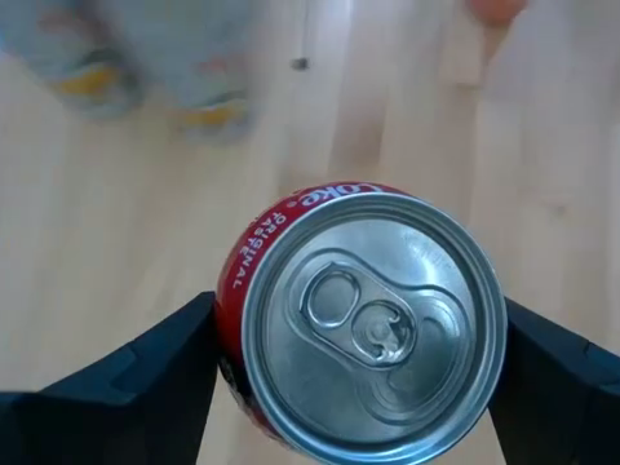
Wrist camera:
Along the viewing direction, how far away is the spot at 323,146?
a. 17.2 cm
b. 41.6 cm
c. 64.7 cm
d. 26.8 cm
b

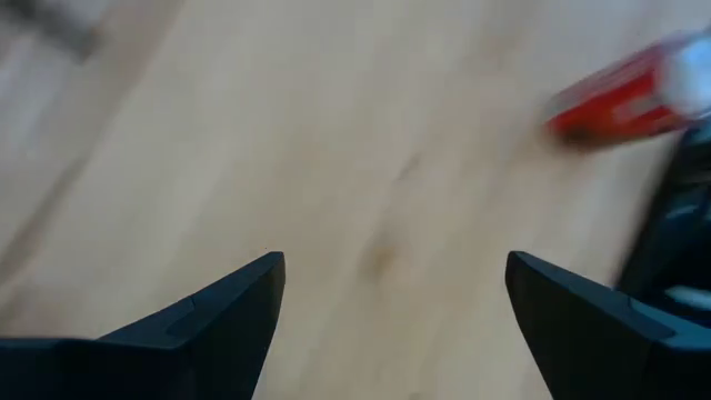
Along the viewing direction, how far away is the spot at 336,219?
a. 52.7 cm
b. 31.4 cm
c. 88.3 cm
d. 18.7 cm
b

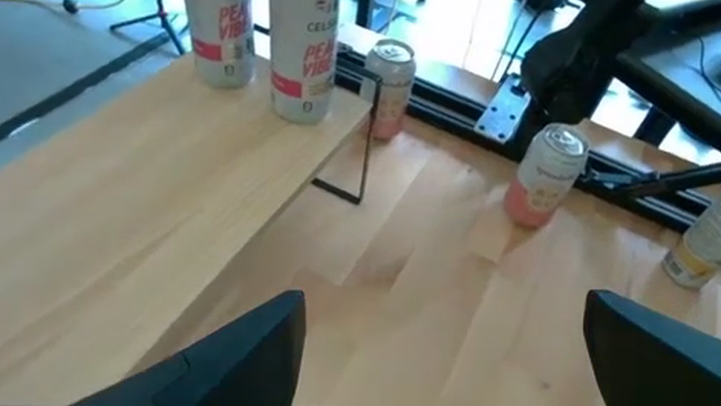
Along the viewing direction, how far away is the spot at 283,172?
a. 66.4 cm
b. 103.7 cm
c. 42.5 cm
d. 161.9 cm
c

